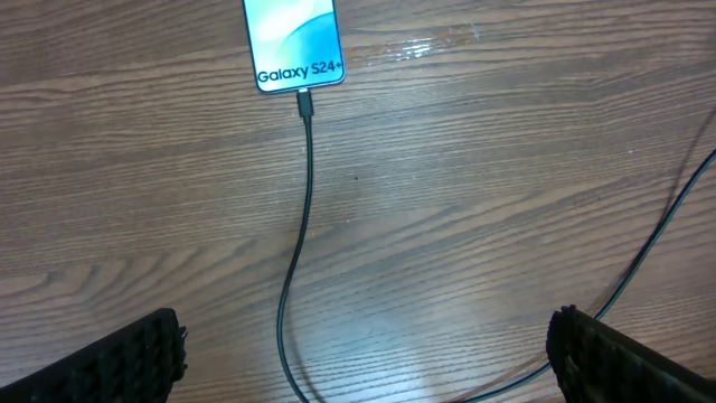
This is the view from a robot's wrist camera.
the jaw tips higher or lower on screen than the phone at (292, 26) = lower
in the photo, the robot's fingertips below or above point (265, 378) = above
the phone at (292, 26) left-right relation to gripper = left
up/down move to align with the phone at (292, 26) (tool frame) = up by 7.1 cm
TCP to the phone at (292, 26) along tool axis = 26.0 cm
